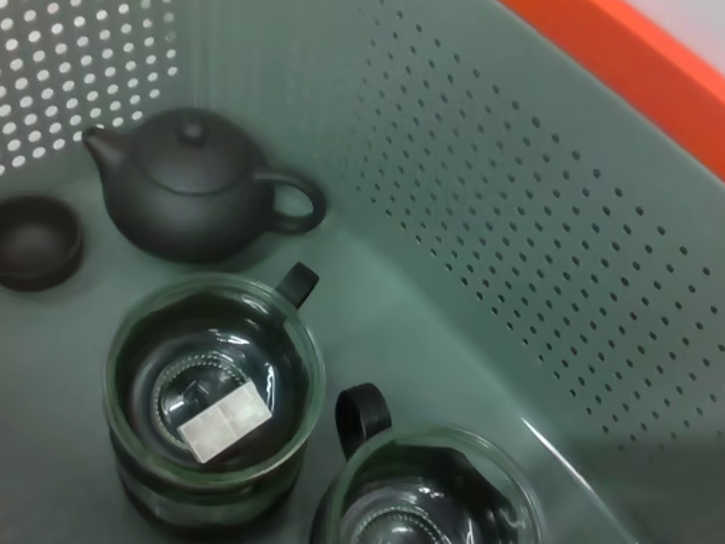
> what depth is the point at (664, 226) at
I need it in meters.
0.303 m
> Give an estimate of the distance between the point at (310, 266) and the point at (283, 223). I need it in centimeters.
2.6 cm
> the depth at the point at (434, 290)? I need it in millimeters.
420 mm
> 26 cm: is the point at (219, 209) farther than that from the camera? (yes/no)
yes
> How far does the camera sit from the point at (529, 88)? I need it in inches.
12.4 in
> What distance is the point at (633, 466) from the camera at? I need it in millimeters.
363 mm
